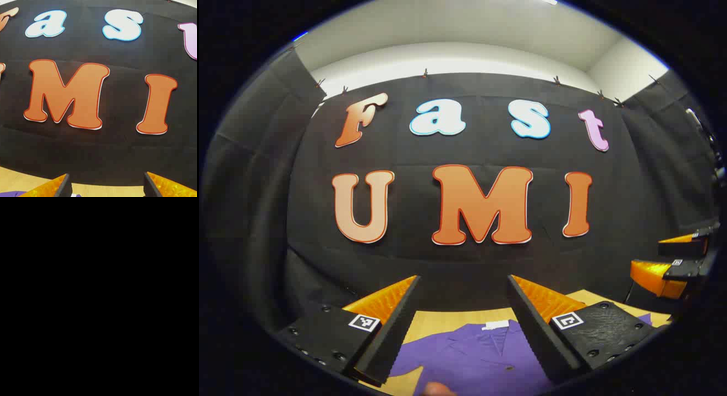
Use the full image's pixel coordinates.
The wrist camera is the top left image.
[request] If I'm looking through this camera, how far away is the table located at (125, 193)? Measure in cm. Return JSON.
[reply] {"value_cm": 58.9}
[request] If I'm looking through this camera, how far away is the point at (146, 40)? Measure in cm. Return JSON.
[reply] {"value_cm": 60.9}
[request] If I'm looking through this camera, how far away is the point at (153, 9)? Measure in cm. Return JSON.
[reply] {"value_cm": 62.6}
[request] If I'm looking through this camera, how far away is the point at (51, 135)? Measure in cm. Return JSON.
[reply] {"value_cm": 62.5}
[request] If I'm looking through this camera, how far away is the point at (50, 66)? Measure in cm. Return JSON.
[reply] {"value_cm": 60.2}
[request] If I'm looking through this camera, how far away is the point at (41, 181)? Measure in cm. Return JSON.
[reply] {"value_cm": 61.8}
